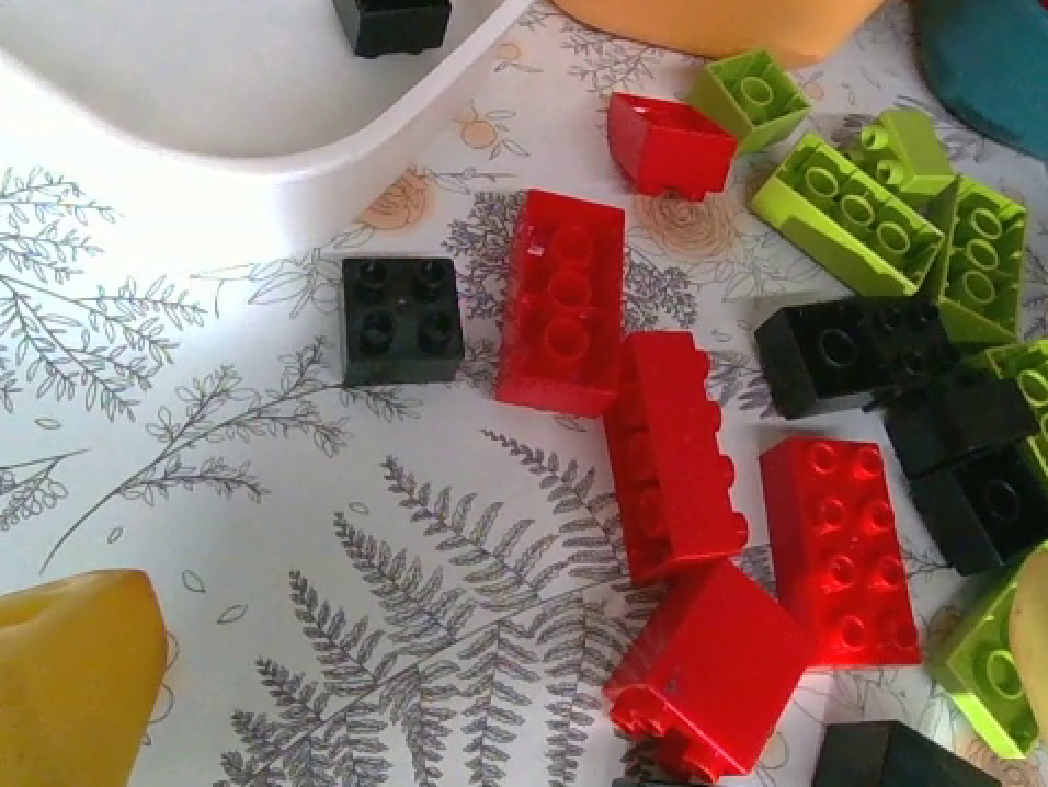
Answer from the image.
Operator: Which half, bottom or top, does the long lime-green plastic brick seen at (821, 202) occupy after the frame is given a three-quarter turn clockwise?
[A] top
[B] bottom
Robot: A
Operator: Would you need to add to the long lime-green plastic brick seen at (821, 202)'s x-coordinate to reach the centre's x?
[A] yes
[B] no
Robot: B
